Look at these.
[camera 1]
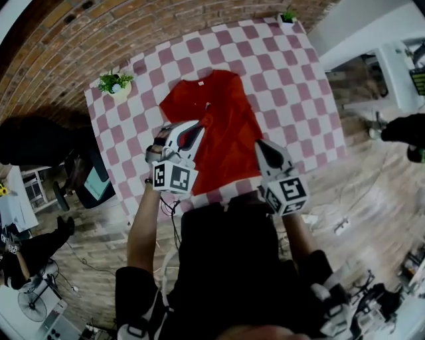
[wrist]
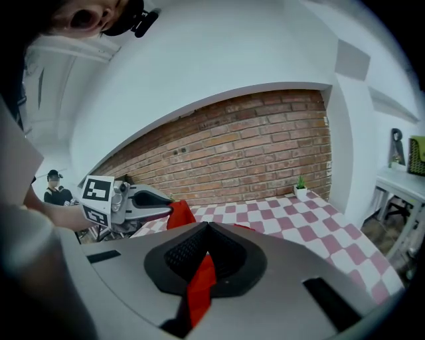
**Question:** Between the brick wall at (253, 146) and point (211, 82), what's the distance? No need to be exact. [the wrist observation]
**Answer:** 436 millimeters.

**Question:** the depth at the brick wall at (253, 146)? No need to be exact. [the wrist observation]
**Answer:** 584 millimeters.

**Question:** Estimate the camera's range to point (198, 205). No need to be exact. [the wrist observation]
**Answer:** 785 millimeters.

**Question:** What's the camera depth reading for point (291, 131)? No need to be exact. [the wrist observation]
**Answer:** 496 millimeters.

